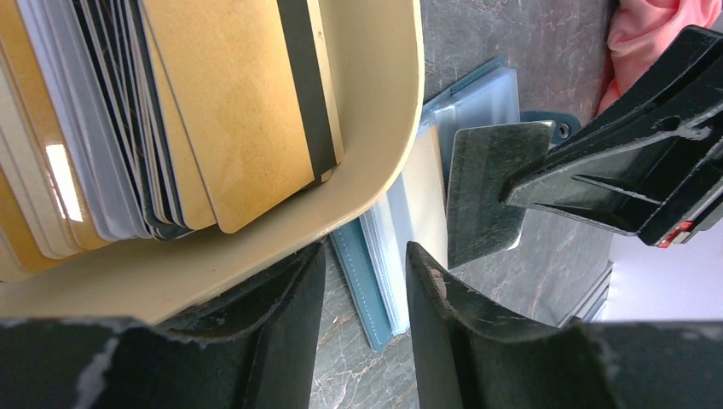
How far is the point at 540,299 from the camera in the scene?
0.384 m

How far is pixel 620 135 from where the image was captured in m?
0.183

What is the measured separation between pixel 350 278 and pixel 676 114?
171mm

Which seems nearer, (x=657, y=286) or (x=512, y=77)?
(x=512, y=77)

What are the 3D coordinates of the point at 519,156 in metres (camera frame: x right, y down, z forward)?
(0.080, -0.026, 0.192)

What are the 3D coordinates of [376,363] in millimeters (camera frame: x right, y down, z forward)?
(5, 84, 197)

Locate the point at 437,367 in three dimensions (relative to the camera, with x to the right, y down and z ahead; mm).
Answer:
(16, 36, 81)

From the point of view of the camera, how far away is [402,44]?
109 mm

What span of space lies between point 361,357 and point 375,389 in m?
0.029

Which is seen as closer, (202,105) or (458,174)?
(202,105)

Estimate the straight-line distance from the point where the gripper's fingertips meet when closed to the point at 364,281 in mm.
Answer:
26

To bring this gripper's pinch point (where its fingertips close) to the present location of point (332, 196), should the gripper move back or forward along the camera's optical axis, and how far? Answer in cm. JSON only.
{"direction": "back", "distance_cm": 4.0}

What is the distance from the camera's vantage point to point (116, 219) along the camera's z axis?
7.7 cm

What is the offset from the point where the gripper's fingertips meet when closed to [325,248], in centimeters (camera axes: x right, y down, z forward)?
(-1.6, -0.1, 0.6)

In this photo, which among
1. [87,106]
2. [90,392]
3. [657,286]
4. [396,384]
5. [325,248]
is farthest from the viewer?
[657,286]

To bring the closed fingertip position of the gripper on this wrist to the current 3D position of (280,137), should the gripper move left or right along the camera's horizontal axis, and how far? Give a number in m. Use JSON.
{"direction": "left", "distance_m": 0.021}

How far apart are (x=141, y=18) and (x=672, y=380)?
0.291 ft

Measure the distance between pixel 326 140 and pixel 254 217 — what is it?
1.42 inches

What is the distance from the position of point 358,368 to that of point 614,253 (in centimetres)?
63.6

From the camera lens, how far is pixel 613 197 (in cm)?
20.6

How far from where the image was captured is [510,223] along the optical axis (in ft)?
0.721

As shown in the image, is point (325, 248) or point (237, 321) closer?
point (237, 321)

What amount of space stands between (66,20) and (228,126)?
3.3cm

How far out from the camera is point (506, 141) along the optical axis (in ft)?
0.604

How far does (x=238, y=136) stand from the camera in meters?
0.085

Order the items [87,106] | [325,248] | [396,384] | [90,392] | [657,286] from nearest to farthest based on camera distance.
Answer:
1. [90,392]
2. [87,106]
3. [325,248]
4. [396,384]
5. [657,286]

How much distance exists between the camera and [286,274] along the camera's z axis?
0.108 metres
